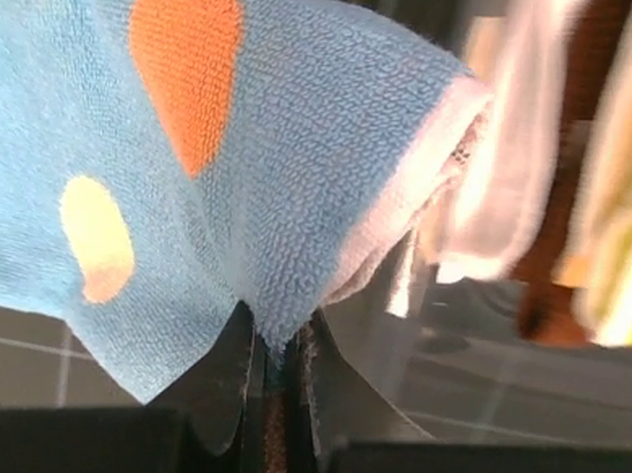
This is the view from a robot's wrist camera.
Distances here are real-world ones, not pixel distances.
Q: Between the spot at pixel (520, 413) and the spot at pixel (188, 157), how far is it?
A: About 25.1 cm
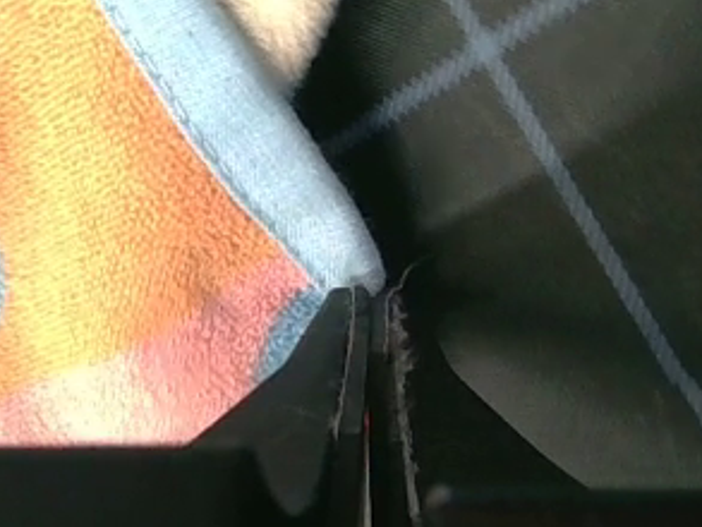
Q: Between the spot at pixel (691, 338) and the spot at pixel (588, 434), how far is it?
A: About 2.5 cm
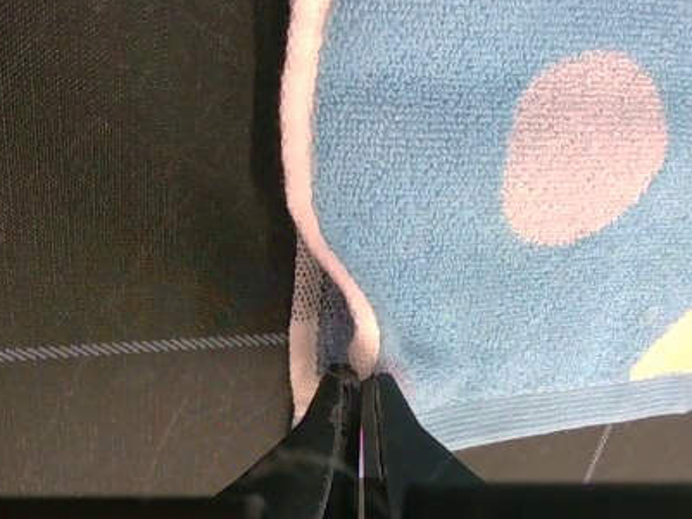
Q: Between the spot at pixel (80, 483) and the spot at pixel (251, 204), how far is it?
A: About 8.0 cm
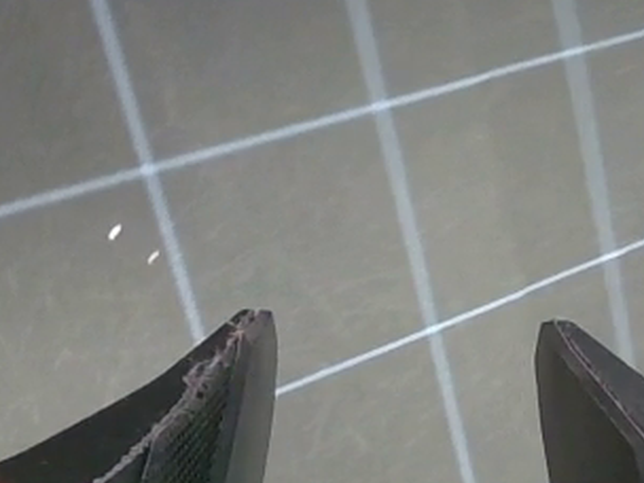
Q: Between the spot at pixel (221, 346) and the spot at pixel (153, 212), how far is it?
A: About 22.8 cm
